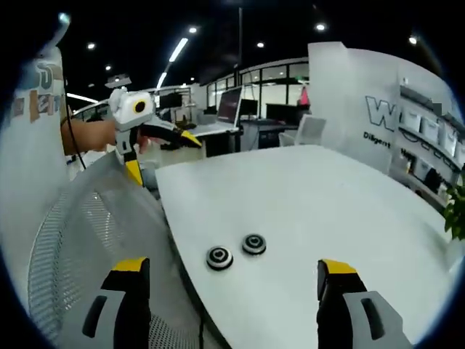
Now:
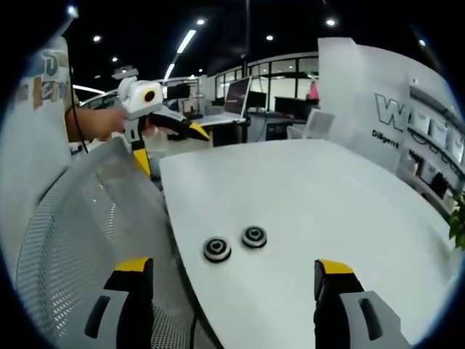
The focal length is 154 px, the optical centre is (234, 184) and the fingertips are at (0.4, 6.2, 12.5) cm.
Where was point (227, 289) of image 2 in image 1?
[231, 295]
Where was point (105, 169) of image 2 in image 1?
[102, 183]
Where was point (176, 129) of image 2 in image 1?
[168, 139]
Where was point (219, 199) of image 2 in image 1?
[217, 209]
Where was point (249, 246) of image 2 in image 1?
[250, 253]
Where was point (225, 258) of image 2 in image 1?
[227, 266]
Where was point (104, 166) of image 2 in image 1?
[102, 180]
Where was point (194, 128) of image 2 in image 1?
[186, 136]
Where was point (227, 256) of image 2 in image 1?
[229, 264]
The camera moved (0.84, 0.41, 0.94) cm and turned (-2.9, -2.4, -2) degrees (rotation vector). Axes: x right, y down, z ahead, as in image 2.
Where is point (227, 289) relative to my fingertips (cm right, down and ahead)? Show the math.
Match in image 1: (231, 295)
Lens distortion: too large to triangulate
Depth by eye ≈ 17.8 cm
Right of the camera ≈ -1.0 cm
Down from the camera ≈ 14.6 cm
Offset = (right, down, depth) - fingertips = (-1.0, 14.6, 17.8) - (0.4, 6.2, 12.5) = (-1.4, 8.4, 5.3) cm
If I closed now, would that point be between the fingertips? no
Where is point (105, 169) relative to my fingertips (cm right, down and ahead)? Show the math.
Match in image 1: (102, 183)
Lens distortion: too large to triangulate
Depth by eye ≈ 19.8 cm
Right of the camera ≈ -22.3 cm
Down from the camera ≈ -2.6 cm
Offset = (right, down, depth) - fingertips = (-22.3, -2.6, 19.8) - (0.4, 6.2, 12.5) = (-22.7, -8.8, 7.3) cm
If I closed now, would that point be between the fingertips? no
